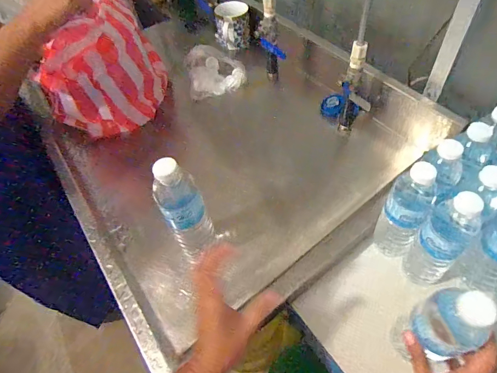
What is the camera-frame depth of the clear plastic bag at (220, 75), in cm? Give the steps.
Edges: (188, 73), (246, 73)
Physical size parallel to the image plane: about 15.1 cm
Apparent size = 246 - 188 = 58 px
Focal length: about 340 px
Depth = focal length * physical size / apparent size = 340 * 15.1 / 58 = 88.5 cm
